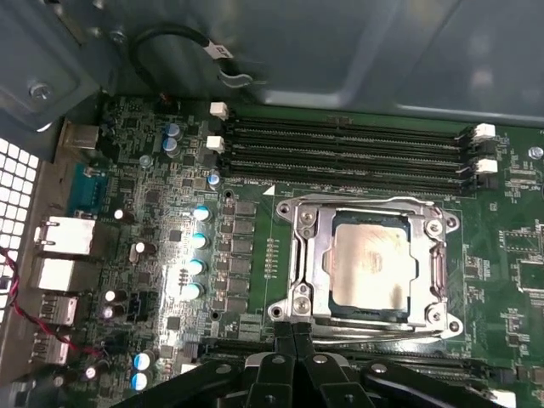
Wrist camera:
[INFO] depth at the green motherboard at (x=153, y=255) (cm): 18
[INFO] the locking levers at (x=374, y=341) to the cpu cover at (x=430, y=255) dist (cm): 5
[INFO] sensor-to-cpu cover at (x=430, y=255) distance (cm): 18
